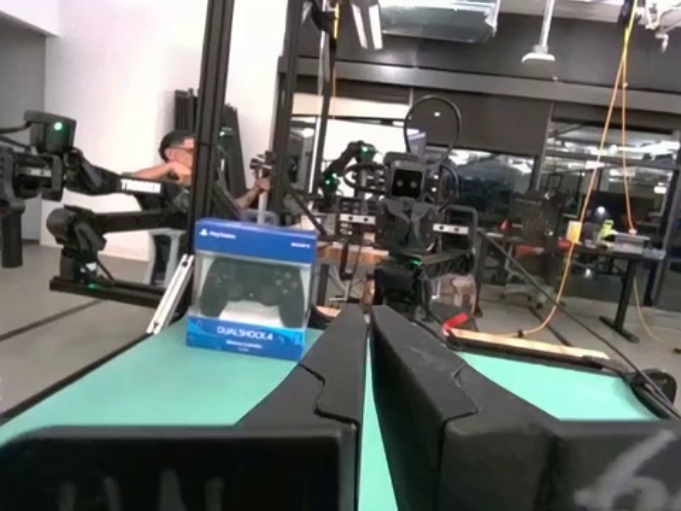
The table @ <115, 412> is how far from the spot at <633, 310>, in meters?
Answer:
approx. 4.953 meters
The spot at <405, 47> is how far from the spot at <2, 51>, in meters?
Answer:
approx. 3.708 meters
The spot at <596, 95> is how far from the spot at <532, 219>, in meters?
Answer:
approx. 1.136 meters
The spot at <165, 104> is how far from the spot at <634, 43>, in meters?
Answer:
approx. 4.150 meters
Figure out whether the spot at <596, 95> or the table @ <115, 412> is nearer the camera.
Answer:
the table @ <115, 412>
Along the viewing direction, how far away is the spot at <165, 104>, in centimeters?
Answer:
approx. 439.7 centimeters
